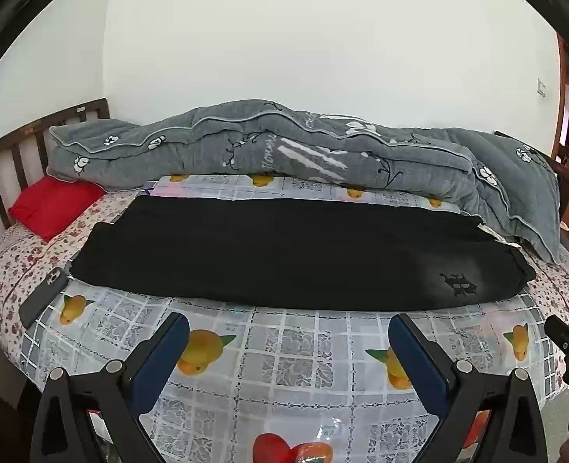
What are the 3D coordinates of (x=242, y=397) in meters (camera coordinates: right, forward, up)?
(-0.045, 0.203, -0.171)

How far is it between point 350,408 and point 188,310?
9.16 inches

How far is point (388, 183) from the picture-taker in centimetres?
57.3

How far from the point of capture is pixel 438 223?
19.34 inches

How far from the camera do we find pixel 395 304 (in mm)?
297

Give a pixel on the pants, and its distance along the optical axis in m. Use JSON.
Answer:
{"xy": [293, 257], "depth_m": 0.369}

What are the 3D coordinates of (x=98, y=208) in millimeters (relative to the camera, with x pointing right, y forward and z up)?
(-543, 543, 76)

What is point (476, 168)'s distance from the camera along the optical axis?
557 mm

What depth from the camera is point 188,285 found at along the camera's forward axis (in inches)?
12.63

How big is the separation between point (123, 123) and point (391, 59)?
1.07 m

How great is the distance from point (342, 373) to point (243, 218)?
353 millimetres

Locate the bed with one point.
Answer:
[566, 288]

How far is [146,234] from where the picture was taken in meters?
0.41

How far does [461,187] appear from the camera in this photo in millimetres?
529

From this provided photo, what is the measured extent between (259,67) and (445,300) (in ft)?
2.92

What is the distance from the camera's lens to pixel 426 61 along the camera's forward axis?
610 mm

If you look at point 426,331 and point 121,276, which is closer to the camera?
point 426,331

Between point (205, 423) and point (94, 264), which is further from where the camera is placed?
point (94, 264)

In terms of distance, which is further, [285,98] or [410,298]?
[285,98]
